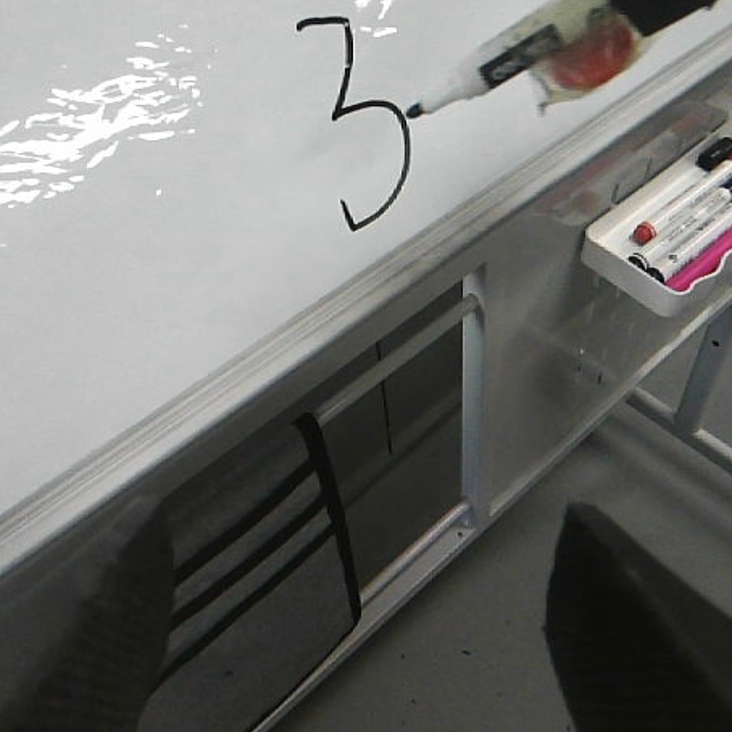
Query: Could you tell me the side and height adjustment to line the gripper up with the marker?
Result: right: 4.9 centimetres / up: 6.1 centimetres
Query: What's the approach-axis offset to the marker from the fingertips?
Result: 16.8 centimetres
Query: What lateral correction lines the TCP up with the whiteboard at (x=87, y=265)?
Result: left: 10.1 centimetres
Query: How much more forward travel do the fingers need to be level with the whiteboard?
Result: 19.5 centimetres
